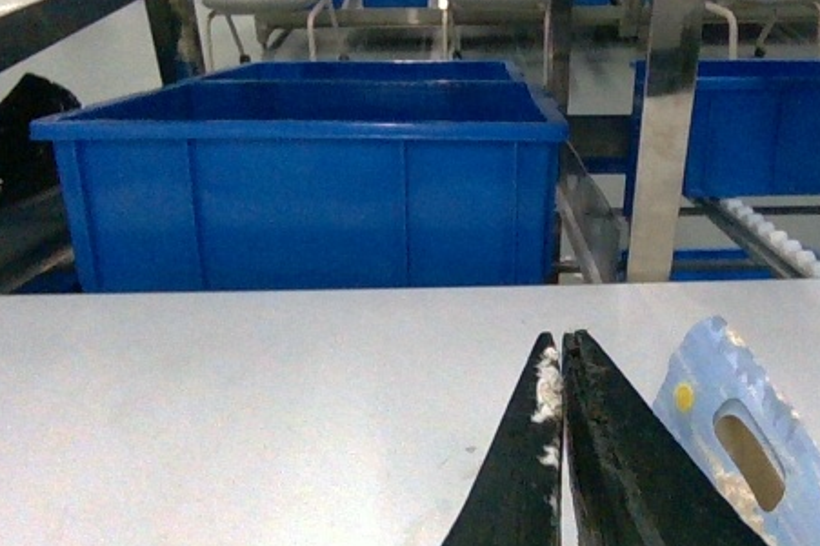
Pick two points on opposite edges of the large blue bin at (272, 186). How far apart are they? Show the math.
Physical size ≈ 43.8 cm
Opposite edges: (62, 186), (553, 186)
Size in the image = 553 - 62 = 491 px
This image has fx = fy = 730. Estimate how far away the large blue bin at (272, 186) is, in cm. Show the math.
Distance = focal length * physical size / size in the image = 730 * 43.8 / 491 = 65.1 cm
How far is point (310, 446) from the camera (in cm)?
45.9
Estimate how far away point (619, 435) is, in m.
0.077
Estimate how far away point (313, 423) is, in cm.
47.8
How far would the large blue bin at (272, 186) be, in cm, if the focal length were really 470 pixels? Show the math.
Distance = focal length * physical size / size in the image = 470 * 43.8 / 491 = 41.9 cm
